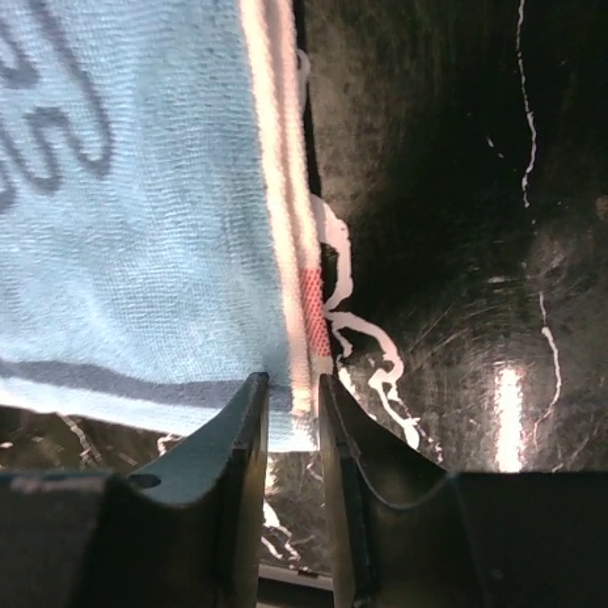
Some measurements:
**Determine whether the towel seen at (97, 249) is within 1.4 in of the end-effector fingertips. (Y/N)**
N.

